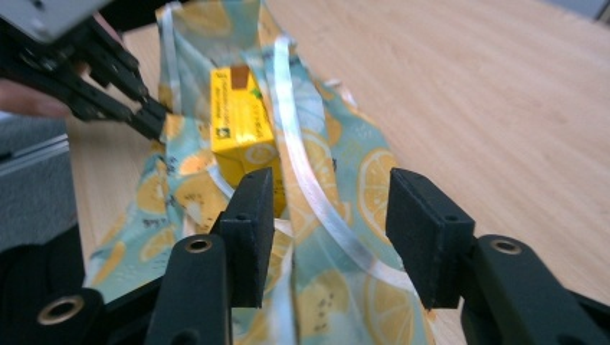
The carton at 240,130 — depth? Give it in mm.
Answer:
Approx. 147 mm
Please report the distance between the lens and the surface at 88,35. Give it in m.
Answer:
Approx. 0.229 m
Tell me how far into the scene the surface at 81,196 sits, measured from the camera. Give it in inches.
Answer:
Approx. 10.2 in
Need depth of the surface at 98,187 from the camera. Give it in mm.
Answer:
Approx. 264 mm
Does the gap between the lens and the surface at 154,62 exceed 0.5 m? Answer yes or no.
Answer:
No
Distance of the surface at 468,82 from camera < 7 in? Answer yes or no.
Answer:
No
